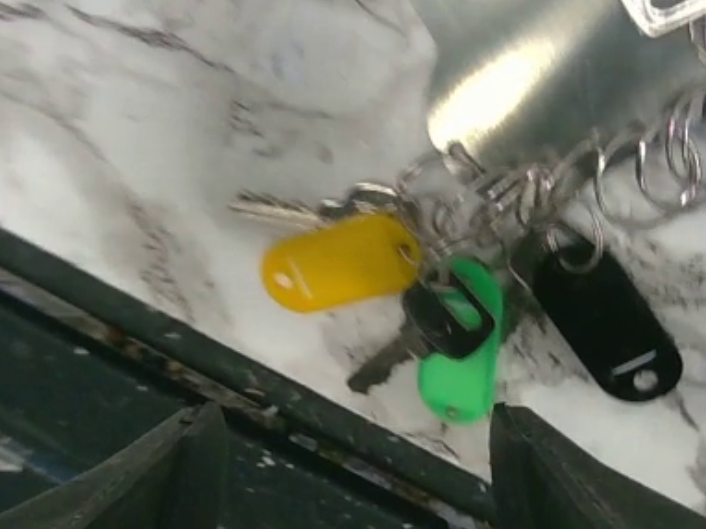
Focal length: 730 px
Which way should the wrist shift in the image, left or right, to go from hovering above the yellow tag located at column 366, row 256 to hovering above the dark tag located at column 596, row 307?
Right.
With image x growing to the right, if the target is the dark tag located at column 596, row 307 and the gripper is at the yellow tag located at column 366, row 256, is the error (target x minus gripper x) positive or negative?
Positive.
